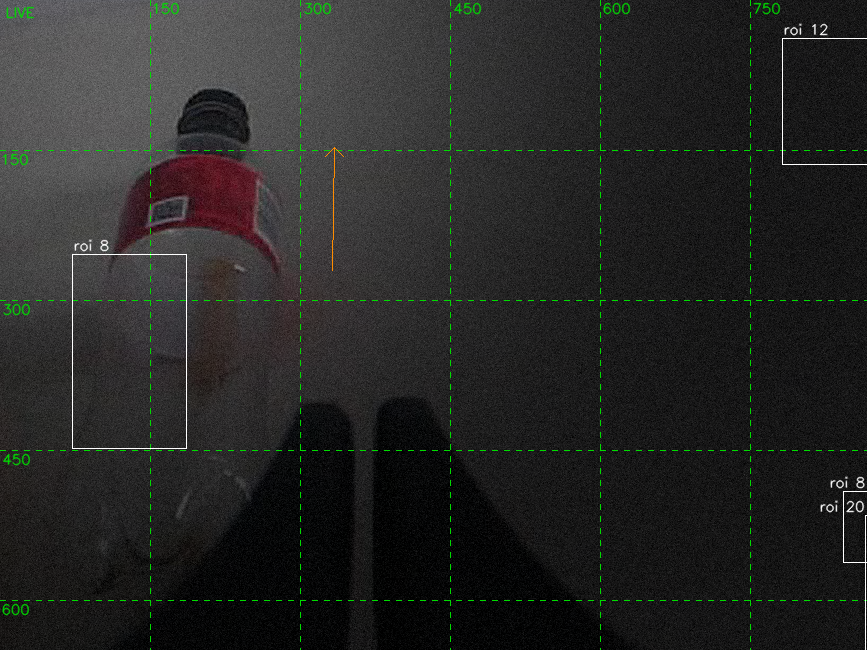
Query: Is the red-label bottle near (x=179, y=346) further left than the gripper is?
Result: Yes.
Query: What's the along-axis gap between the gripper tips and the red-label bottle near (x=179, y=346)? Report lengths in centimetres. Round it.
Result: 22
